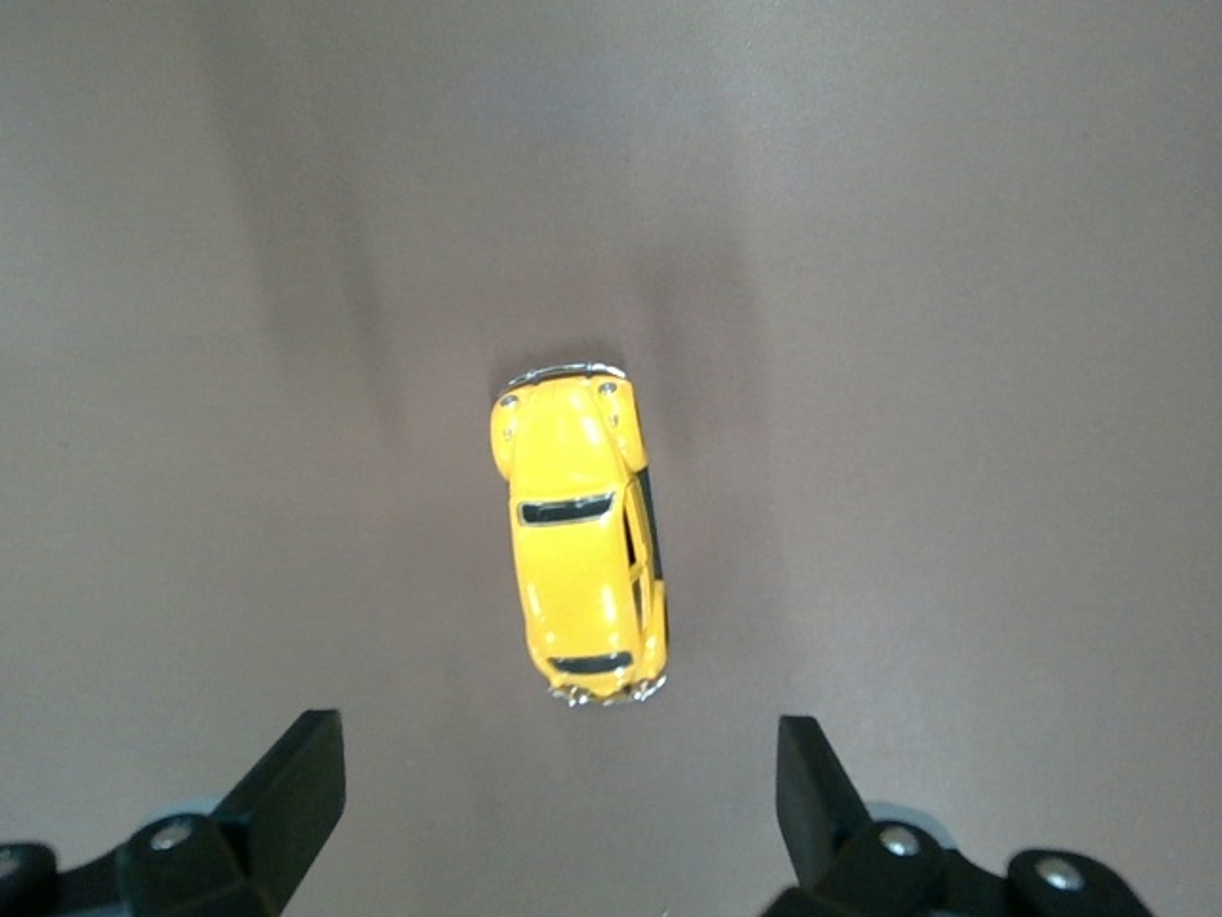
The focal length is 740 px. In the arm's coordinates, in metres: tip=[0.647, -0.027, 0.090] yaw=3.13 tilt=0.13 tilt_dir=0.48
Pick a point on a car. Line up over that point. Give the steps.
Car: pixel (569, 457)
Going straight down, the gripper lands at: (599, 630)
Offset right in the image ≈ -0.010 m
Offset up in the image ≈ 0.050 m
Image right, in the arm's axes = (cos(yaw), sin(yaw)) = (cos(3.13), sin(3.13)) = (-1.000, 0.012)
Image up, in the arm's axes = (-sin(yaw), cos(yaw)) = (-0.012, -1.000)
Move = offset right × image right + offset up × image up = -0.010 × (-1.000, 0.012) + 0.050 × (-0.012, -1.000) = (0.009, -0.050) m
Goal = tip + move = (0.647, -0.027) + (0.009, -0.050) = (0.656, -0.077) m
Length of the move = √(0.009² + (-0.050)²) = 0.051 m
Lined up already (within 0.02 m)? 0.051 ≥ 0.02, so no
